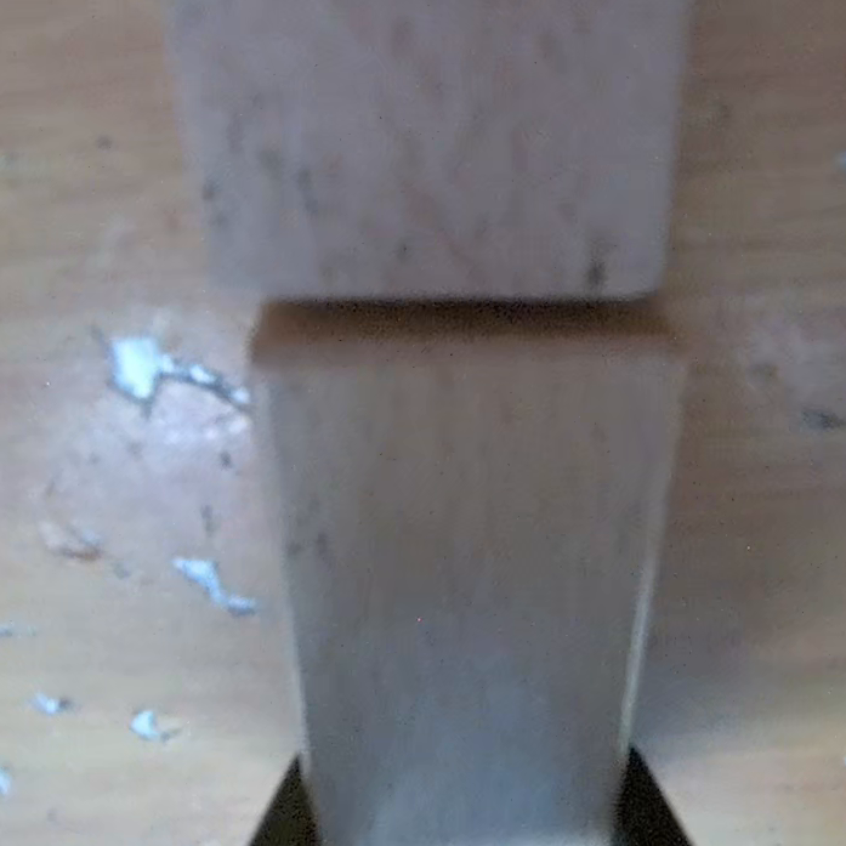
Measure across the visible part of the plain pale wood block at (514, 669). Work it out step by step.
Actual span ≈ 3.0 cm
Edges: (297, 669), (637, 669)
Apparent span = 637 - 297 = 340 px
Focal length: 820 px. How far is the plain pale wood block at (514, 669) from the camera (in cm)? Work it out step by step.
Depth = focal length × actual span / apparent span = 820 × 3.0 / 340 = 7.2 cm
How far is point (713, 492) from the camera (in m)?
0.077
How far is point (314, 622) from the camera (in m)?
0.069
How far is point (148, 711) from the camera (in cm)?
9.3
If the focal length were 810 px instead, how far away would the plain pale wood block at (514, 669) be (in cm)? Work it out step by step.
Depth = focal length × actual span / apparent span = 810 × 3.0 / 340 = 7.1 cm
